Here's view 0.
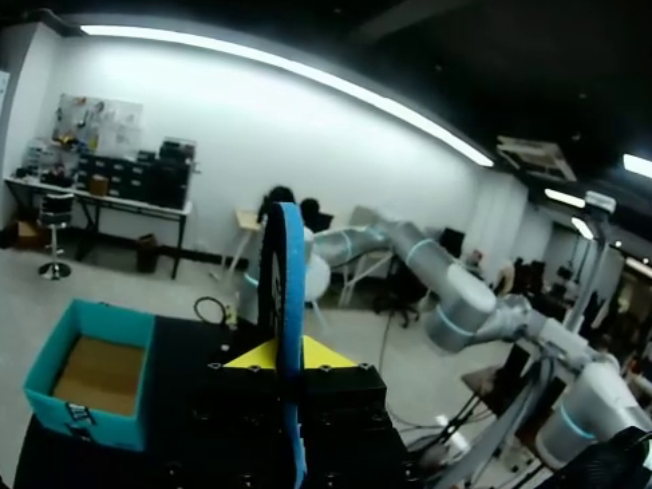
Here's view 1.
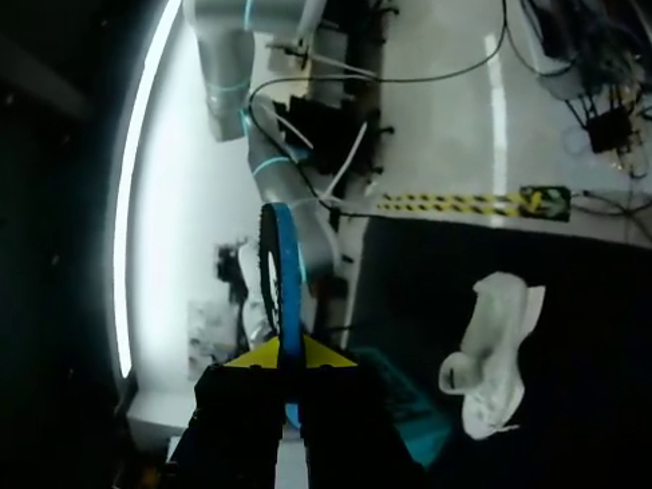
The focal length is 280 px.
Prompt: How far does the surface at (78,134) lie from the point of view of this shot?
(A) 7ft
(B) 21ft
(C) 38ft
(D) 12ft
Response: (A) 7ft

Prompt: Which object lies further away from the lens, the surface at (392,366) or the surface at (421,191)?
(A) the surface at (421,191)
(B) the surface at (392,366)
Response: (A) the surface at (421,191)

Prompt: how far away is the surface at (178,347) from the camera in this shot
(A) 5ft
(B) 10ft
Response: (B) 10ft

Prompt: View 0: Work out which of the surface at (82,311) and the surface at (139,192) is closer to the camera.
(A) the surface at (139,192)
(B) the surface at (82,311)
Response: (B) the surface at (82,311)

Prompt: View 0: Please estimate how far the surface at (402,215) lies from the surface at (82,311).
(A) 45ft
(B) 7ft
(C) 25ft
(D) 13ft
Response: (D) 13ft

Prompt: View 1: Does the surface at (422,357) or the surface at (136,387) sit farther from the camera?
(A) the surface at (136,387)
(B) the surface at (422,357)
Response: (A) the surface at (136,387)

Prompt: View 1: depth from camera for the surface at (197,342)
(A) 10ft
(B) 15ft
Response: (A) 10ft

